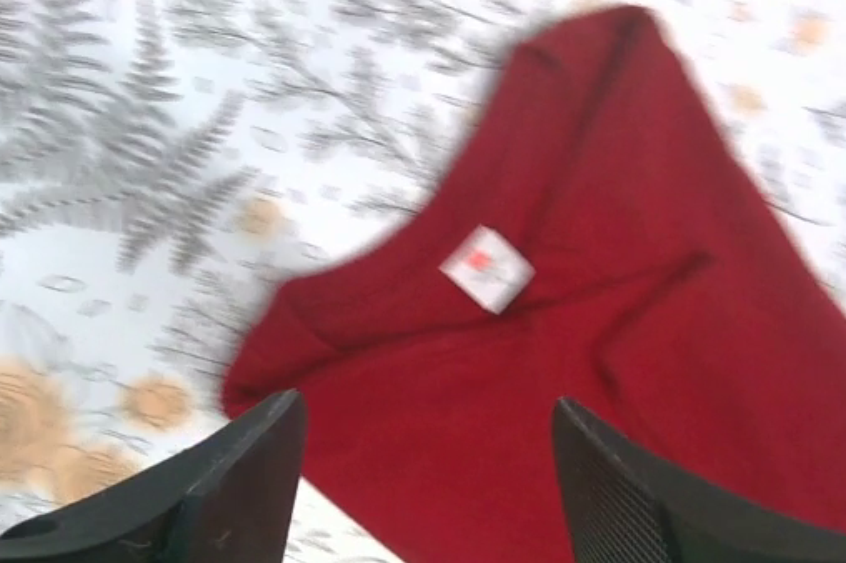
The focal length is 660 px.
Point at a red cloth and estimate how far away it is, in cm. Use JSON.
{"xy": [671, 310], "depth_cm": 29.6}
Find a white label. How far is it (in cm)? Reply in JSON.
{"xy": [492, 272], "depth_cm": 27.7}
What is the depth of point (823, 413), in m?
0.329
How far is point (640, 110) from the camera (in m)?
0.282
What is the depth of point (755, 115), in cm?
30.1
